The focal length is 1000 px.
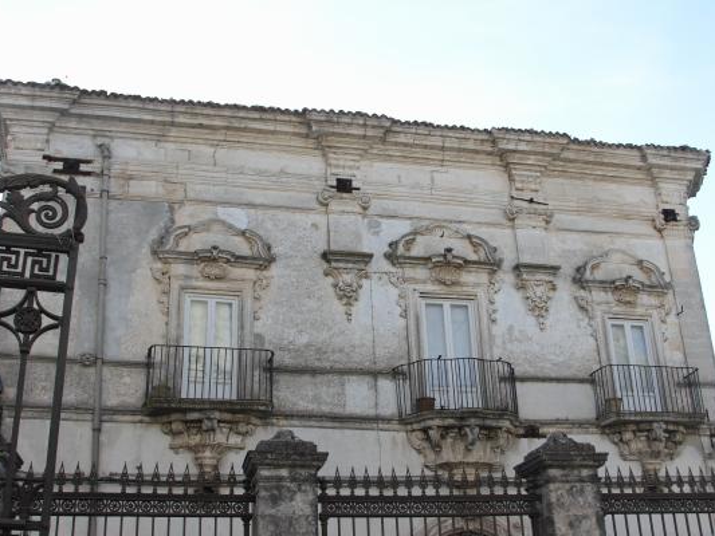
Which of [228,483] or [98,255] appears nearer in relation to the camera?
[228,483]

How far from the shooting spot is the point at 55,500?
8473mm

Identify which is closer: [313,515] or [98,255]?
[313,515]

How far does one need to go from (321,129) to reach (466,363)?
15.8ft

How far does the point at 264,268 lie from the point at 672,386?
730cm

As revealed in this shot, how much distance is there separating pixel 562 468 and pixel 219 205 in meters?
9.12

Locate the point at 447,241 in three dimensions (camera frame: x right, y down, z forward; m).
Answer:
(1.58, -0.46, 17.51)

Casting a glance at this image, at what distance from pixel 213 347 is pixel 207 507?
22.5 feet

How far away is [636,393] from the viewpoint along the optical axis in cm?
1702

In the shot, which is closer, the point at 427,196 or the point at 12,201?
the point at 12,201

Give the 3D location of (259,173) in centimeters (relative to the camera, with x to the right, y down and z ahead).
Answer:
(-170, -164, 1727)

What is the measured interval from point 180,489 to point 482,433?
4.81 metres

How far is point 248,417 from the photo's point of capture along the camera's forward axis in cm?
1517

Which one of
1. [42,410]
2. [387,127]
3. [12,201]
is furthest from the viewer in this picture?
[387,127]

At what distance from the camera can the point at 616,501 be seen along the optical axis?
31.1ft

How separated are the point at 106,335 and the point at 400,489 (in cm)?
517

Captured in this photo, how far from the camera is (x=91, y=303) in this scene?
614 inches

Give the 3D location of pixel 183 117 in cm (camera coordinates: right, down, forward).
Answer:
(-299, -259, 1703)

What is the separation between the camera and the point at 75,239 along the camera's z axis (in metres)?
8.46

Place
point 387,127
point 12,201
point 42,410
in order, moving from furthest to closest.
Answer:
point 387,127 → point 42,410 → point 12,201

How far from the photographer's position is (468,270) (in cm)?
1731

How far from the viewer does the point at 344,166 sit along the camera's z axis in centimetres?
1764

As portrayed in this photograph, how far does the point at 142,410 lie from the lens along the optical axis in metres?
15.0
